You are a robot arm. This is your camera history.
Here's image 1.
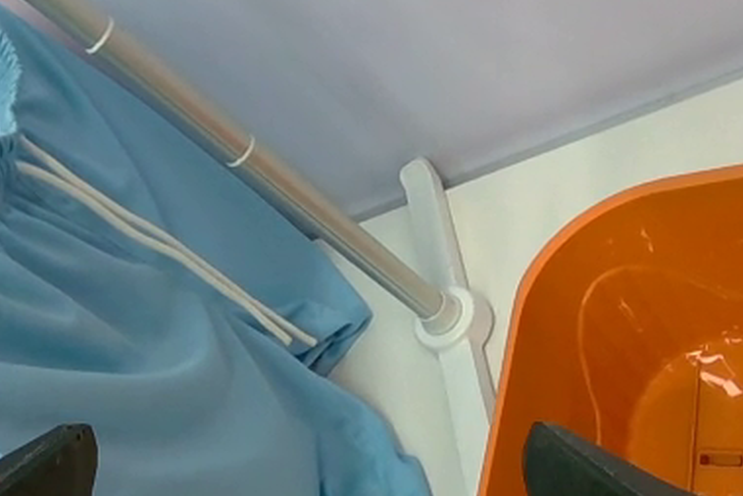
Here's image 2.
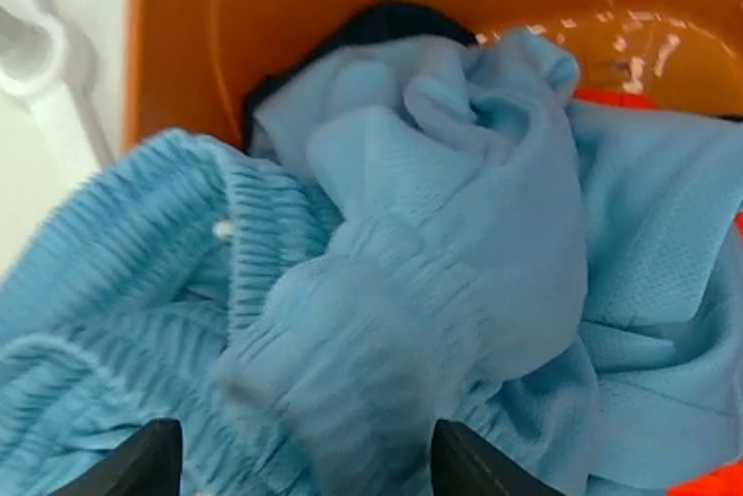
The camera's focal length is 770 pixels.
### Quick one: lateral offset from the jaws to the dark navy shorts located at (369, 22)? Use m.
right 0.028

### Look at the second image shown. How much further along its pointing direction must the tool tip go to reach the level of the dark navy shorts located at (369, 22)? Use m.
0.258

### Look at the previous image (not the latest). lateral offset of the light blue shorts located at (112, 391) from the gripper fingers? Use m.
left 0.099

